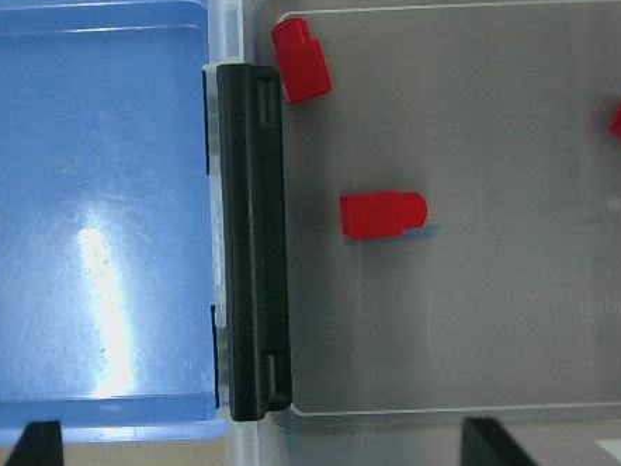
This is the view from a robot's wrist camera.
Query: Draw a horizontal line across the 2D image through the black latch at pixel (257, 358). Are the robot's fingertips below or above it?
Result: Below.
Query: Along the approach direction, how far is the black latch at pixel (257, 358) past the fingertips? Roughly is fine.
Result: Approximately 16 cm.
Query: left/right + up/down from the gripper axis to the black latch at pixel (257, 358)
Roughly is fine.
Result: Right: 1 cm / down: 4 cm.
